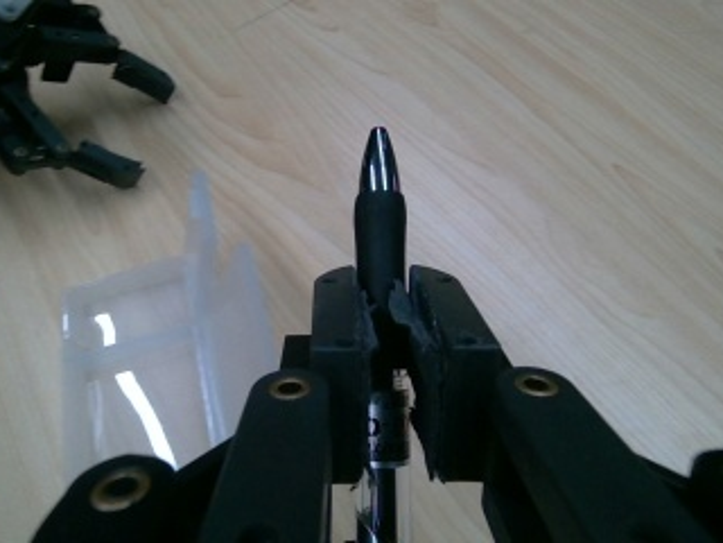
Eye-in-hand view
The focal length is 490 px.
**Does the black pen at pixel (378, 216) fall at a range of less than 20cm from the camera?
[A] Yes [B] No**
A

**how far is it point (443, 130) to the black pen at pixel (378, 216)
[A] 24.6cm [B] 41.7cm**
A

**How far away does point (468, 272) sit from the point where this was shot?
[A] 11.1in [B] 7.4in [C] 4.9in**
A

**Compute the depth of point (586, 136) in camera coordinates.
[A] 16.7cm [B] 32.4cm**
B

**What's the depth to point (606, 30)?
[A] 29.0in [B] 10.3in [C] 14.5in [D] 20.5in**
C

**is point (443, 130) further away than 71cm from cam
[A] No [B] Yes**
A

